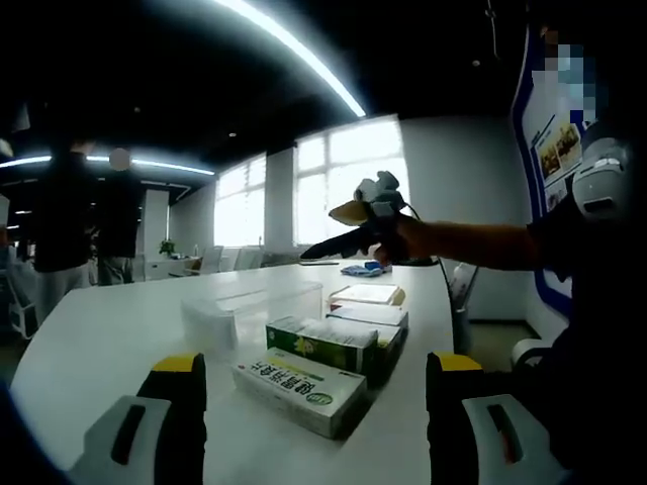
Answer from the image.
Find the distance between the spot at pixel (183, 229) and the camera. The camera is 5.67 m from the spot at pixel (183, 229).
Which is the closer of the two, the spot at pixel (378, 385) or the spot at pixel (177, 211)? Closer: the spot at pixel (378, 385)
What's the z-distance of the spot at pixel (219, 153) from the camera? About 4.03 m.
